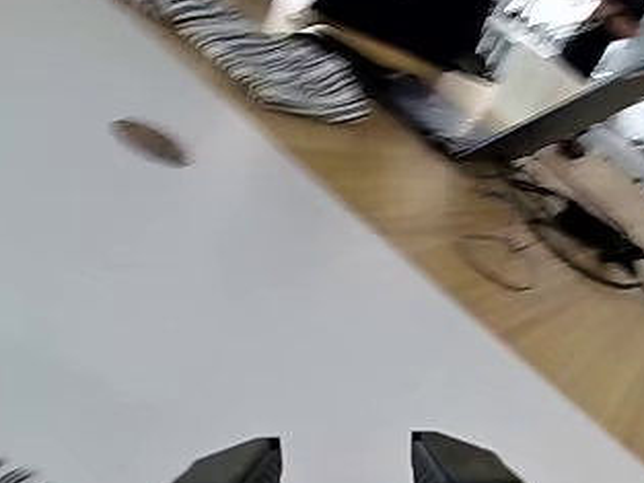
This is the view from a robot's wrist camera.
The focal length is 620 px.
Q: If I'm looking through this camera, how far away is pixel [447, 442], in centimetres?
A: It's about 8.6 centimetres away.
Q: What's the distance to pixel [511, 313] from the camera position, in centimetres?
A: Around 45.1 centimetres.
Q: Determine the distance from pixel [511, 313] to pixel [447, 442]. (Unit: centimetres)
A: Looks like 38.6 centimetres.
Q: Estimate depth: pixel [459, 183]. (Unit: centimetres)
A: It's 66.0 centimetres away.
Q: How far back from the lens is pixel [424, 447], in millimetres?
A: 85 millimetres from the camera.
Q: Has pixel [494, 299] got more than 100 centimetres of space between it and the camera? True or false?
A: False.
